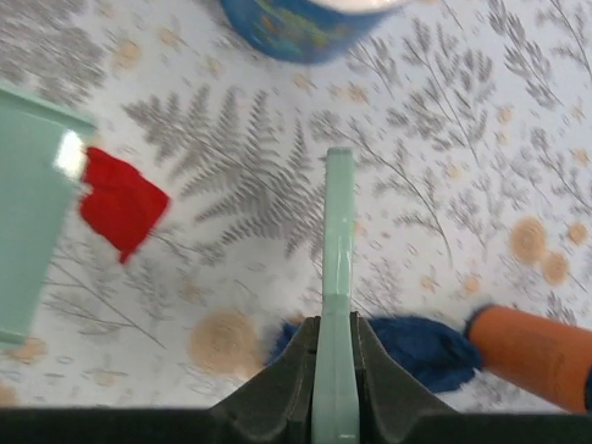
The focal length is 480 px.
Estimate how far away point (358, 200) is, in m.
0.354
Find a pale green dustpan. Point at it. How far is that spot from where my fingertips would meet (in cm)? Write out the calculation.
Where the fingertips would meet: pixel (336, 326), depth ≈ 14.9 cm
Pale green dustpan: pixel (16, 144), depth ≈ 27.6 cm
Forward = object depth - fingertip depth = 27.6 - 14.9 = 12.7 cm
Right of the fingertips ≈ -18.8 cm
Down from the fingertips ≈ -8.9 cm
Straight-line distance = √(forward² + right² + down²) = √(12.7² + (-18.8)² + (-8.9)²) = 24.4 cm
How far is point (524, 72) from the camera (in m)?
0.392
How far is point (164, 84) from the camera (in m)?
0.300
